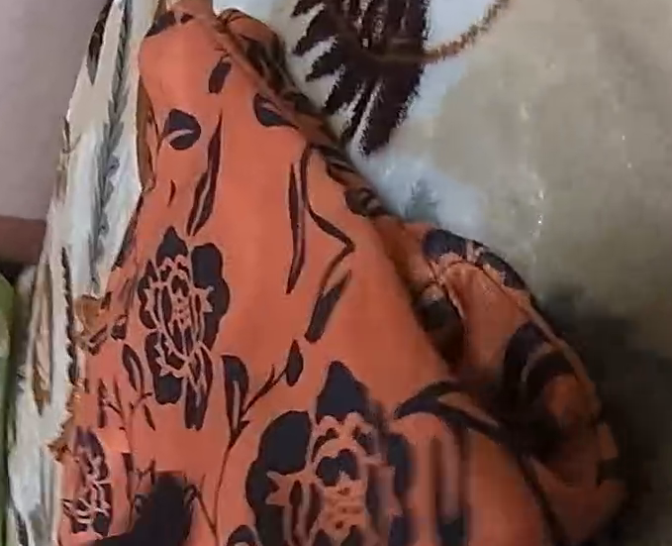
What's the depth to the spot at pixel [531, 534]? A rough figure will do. Approx. 9 centimeters.
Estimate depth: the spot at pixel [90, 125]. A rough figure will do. Approx. 50 centimeters.
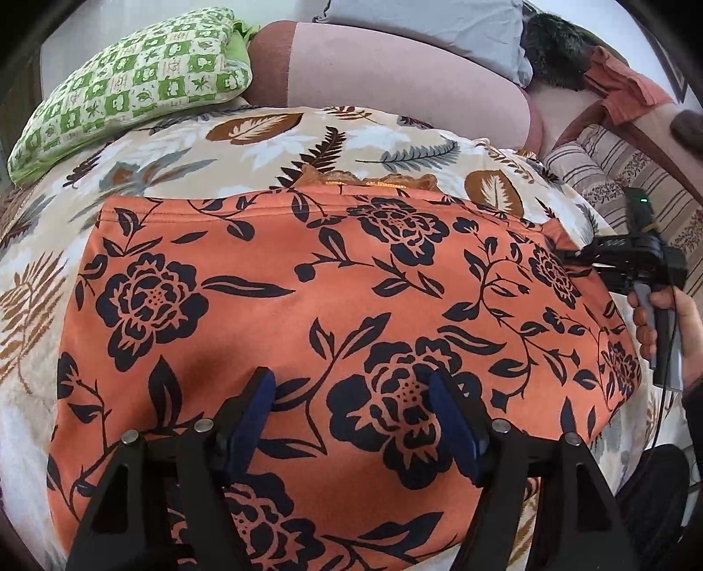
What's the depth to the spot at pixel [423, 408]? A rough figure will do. Approx. 11 centimeters.
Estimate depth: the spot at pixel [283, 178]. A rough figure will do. Approx. 25 centimeters.
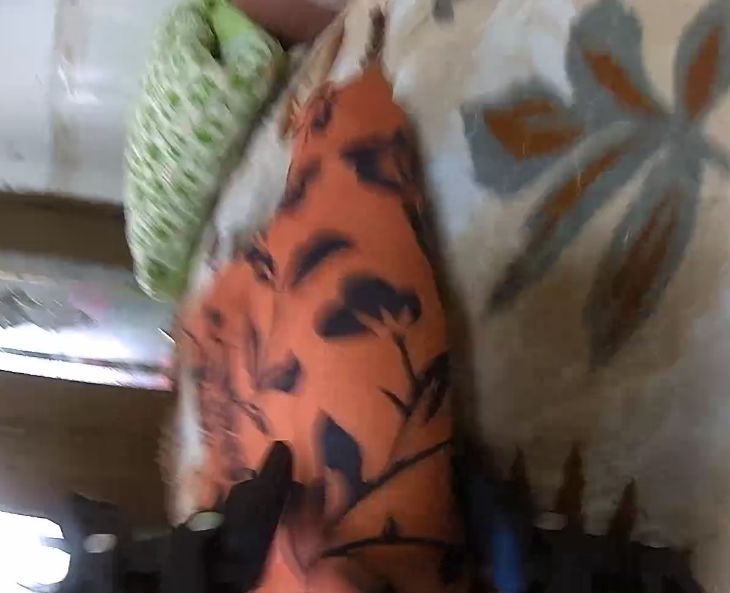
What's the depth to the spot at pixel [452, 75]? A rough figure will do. Approx. 18 centimeters.
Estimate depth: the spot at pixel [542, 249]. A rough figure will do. Approx. 12 centimeters.
